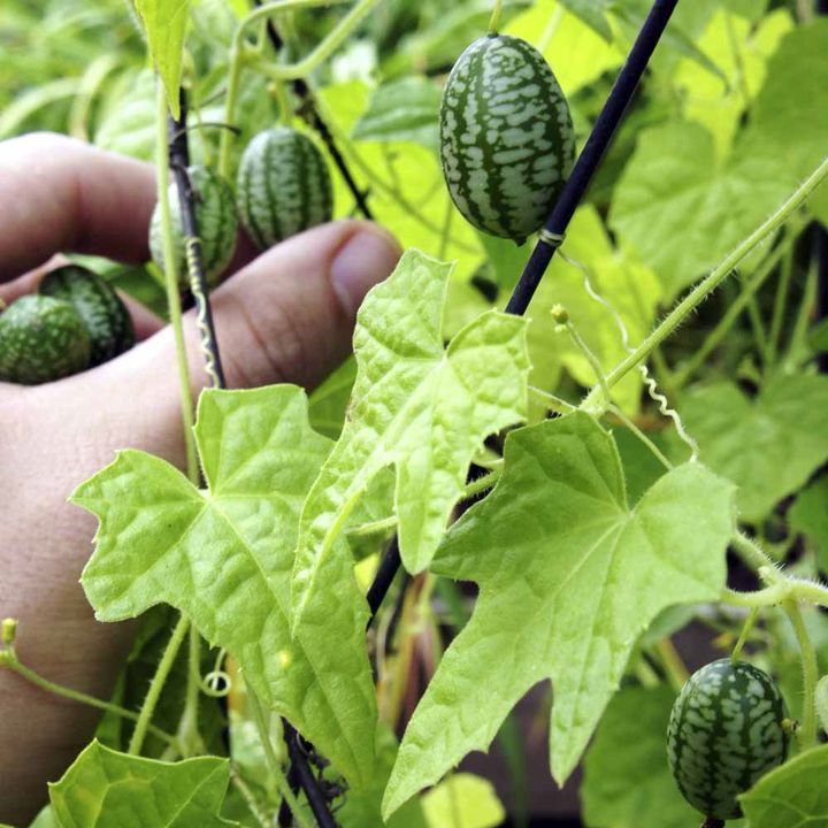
**What's the as-the-crow-flies distance from the green leaf canopy at (560, 592) to the green lobed leaf at (238, 561)? Give it in cm. Reply in plain English.**
About 5.6 cm apart.

**Let me know how far beyond the striped green fruit at (504, 136) point (691, 12) sits along the viewing direction. Give it in cm. Reply in plain English.**
Point (691, 12) sits 14.8 cm further back.

**distance from the striped green fruit at (504, 136) to point (328, 646)? Give it in cm. Reply in plain English.**
About 8.5 cm apart.

**What is the depth value of the green leaf canopy at (560, 592)? Give it in cm. Reply in plain English.**
Looks like 24.1 cm.

**For my depth test, please say which of point (9, 184) and the green lobed leaf at (238, 561) is the farther object. Reply in plain English.**
Point (9, 184) is farther.

**What depth does the camera see point (328, 646) at? Give it in cm. Reply in plain English.**
Somewhere near 25.7 cm.

